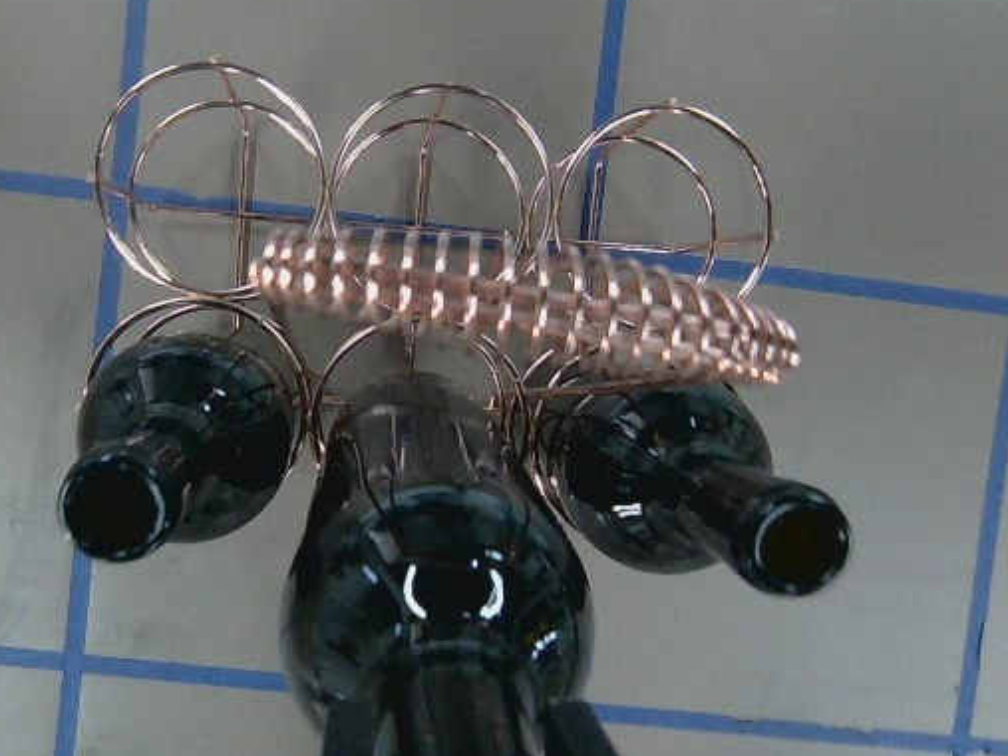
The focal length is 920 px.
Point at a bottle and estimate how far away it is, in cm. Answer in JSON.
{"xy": [185, 416], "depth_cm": 27.4}
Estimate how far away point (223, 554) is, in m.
0.47
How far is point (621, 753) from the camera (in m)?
0.48
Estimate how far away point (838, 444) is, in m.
0.48
